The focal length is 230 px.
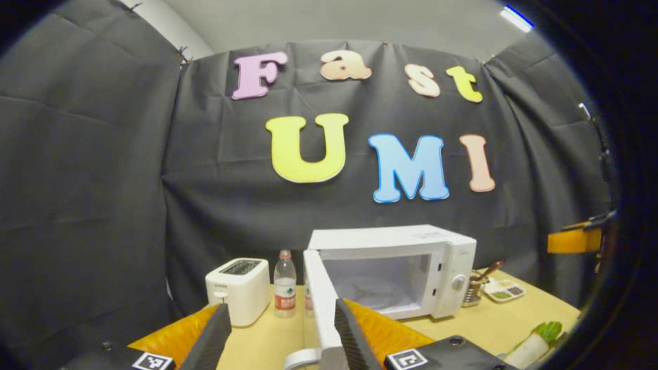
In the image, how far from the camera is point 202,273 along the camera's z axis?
2.635 feet

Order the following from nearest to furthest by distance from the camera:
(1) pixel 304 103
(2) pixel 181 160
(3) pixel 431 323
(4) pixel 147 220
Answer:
1. (3) pixel 431 323
2. (4) pixel 147 220
3. (2) pixel 181 160
4. (1) pixel 304 103

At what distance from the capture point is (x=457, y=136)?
980 mm

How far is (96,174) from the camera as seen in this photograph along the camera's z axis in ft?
1.480

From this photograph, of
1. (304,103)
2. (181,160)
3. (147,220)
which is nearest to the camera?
(147,220)

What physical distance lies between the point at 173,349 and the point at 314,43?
145.3cm

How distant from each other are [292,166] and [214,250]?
20.78 inches

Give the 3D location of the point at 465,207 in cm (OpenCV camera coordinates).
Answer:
(65.5, 9.8, 92.3)

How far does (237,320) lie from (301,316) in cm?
20.4

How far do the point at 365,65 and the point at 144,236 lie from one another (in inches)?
55.07

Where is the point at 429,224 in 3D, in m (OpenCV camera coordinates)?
(0.447, 0.179, 0.907)

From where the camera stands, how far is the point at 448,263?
0.480 meters

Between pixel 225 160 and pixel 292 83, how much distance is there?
1.806 feet

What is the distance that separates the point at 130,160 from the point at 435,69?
5.371 feet

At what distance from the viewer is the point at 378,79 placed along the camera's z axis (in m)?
1.026

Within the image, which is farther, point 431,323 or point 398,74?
point 398,74

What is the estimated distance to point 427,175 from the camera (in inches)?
36.56

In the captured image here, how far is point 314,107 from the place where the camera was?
3.207 feet

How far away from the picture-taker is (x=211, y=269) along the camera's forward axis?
81.3 centimetres

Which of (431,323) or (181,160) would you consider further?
(181,160)

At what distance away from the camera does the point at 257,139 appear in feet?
2.996

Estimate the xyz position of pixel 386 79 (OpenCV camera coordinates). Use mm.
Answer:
(322, -611, 1022)
